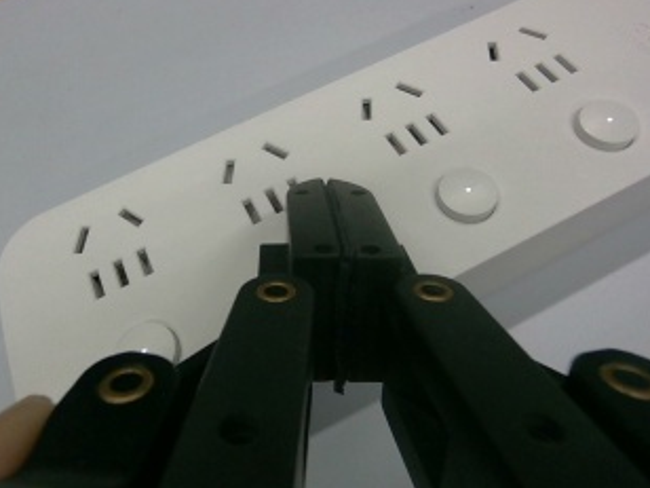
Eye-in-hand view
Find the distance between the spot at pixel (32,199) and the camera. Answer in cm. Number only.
16.3
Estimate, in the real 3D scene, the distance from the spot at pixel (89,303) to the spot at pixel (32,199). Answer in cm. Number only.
8.1
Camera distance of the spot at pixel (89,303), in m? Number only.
0.109
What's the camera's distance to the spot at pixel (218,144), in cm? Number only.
13.2
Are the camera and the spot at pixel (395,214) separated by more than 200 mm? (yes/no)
No.
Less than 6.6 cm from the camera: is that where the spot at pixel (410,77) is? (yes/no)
No.
